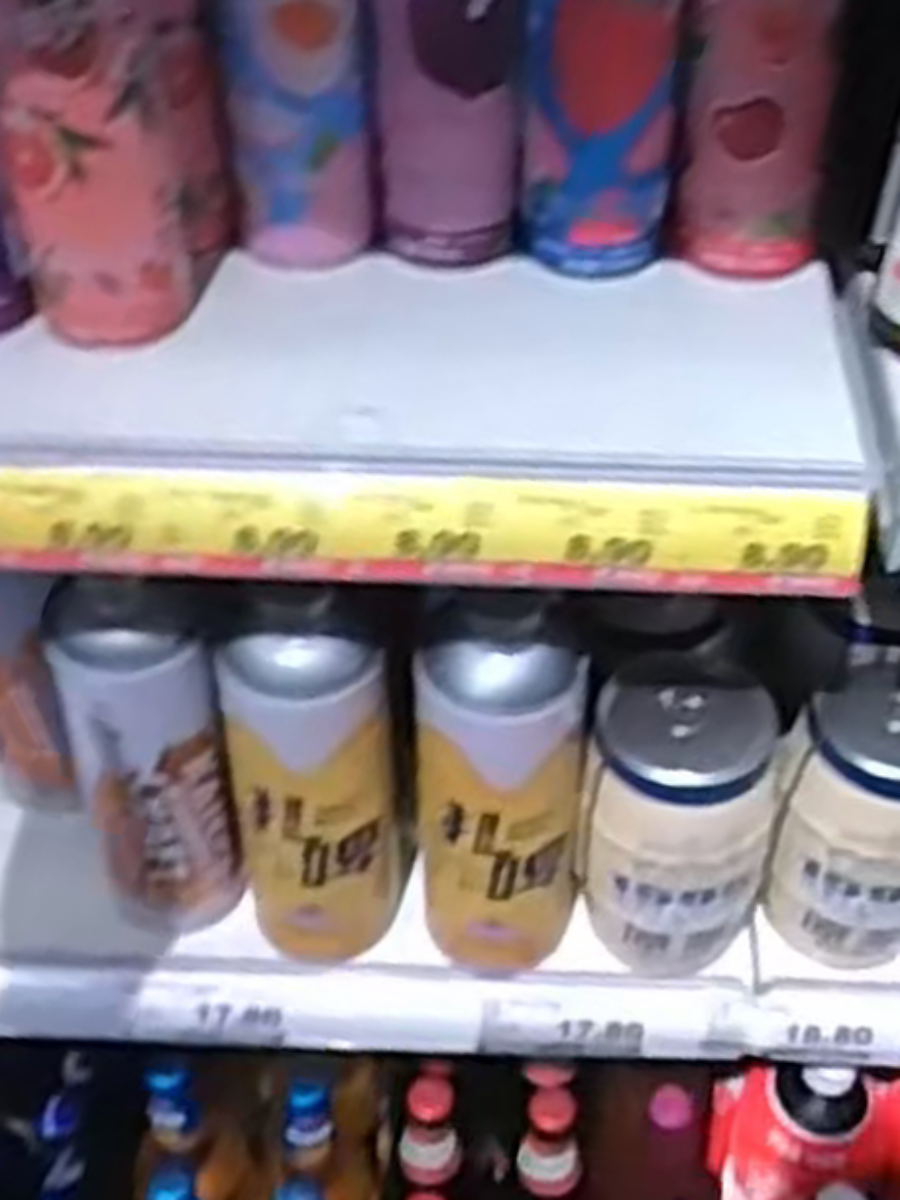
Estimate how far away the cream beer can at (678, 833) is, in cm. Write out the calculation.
Edges: (692, 651), (659, 977)
Actual size ≈ 17.1 cm
Size in pixels = sqrt((692 - 659)^2 + (977 - 651)^2) = 328 px
Focal length ≈ 1550 px
Distance = focal length * actual size / size in pixels = 1550 * 17.1 / 328 = 80.8 cm
